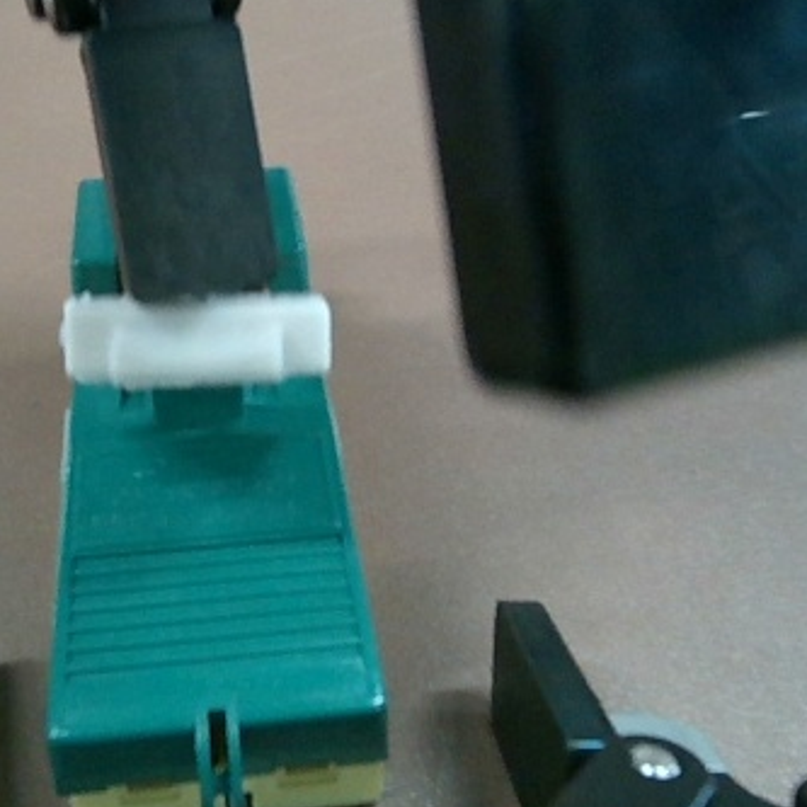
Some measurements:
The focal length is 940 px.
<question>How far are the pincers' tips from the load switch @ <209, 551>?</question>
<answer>Roughly 0.040 m.</answer>
